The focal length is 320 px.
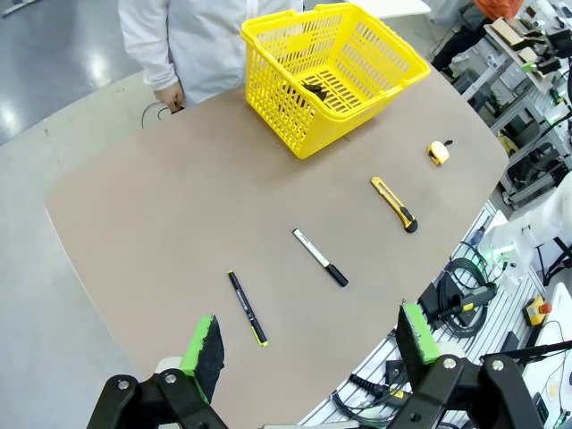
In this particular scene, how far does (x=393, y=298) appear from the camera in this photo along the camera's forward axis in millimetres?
590

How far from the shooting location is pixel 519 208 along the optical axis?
6.842ft

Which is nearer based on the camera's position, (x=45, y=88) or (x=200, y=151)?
(x=200, y=151)

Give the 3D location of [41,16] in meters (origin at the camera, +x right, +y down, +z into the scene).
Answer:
(-1.807, -1.493, 1.542)

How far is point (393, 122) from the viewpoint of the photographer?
2.540 feet

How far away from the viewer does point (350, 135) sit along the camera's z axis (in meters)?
0.71

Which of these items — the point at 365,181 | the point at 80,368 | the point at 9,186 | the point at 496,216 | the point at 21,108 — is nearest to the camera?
the point at 365,181

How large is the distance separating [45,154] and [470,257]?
193.2cm

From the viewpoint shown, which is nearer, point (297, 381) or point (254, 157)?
point (297, 381)

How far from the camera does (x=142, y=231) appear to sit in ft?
1.67

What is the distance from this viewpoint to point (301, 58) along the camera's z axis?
0.68 m

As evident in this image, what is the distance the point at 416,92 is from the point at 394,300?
0.63m

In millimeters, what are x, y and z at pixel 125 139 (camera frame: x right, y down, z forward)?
(-308, -150, 560)

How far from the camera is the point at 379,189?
668 millimetres

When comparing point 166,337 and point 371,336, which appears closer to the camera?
point 166,337

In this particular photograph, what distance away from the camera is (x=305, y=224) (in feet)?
1.96

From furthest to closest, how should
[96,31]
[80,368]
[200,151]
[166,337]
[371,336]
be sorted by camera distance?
[96,31]
[80,368]
[200,151]
[371,336]
[166,337]

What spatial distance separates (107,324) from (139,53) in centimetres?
60.9

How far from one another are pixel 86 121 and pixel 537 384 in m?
2.29

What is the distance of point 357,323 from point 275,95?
0.43 meters

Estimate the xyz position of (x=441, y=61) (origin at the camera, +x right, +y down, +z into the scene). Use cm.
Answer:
(140.2, -141.1, 244.1)

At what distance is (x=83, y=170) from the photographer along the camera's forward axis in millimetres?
514

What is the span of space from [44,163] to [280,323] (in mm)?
1539
